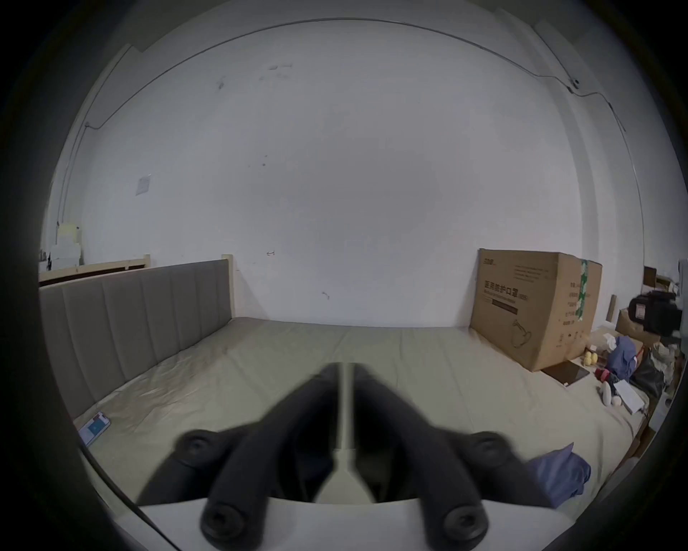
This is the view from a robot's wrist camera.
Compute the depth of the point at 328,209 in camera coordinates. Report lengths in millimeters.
Its depth is about 1071 millimeters.

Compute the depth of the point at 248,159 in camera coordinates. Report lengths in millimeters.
Its depth is about 1037 millimeters.

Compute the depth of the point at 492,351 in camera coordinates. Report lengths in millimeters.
Its depth is about 760 millimeters.

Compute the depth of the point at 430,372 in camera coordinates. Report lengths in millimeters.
Its depth is about 644 millimeters.

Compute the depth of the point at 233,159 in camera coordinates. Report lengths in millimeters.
Its depth is about 1037 millimeters.

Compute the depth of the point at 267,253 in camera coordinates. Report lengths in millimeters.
Its depth is about 1110 millimeters.

